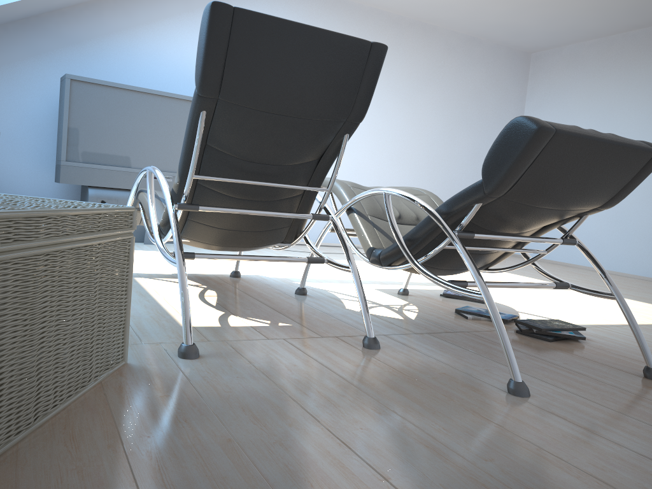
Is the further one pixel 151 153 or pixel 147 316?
pixel 151 153

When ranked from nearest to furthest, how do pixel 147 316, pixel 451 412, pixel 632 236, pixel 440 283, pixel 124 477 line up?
pixel 124 477, pixel 451 412, pixel 440 283, pixel 147 316, pixel 632 236

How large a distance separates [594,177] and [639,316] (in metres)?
2.08

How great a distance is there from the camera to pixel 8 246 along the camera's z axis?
112cm

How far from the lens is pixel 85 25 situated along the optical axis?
17.8ft

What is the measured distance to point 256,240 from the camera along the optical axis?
275cm

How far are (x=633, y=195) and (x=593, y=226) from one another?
0.63m

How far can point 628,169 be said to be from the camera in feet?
7.32

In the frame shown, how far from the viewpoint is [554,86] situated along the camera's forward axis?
7767 mm

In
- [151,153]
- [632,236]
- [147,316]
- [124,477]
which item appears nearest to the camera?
[124,477]

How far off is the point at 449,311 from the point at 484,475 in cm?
209

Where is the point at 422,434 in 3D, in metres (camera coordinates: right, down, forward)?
(0.26, 0.50, 1.50)

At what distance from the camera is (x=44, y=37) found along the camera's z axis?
17.3 ft

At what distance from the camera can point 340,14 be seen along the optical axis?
6.65 meters

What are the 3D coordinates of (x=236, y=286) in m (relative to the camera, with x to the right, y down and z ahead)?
(-0.55, 0.26, 3.49)

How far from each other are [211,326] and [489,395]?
119cm

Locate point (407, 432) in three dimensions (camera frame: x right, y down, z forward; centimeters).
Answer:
(22, 50, 150)

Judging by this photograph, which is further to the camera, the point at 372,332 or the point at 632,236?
the point at 632,236

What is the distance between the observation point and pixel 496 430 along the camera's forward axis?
1.57 meters

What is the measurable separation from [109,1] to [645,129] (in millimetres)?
6029

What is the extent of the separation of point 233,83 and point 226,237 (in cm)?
80

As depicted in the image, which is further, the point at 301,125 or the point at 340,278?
the point at 340,278

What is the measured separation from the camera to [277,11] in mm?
6287
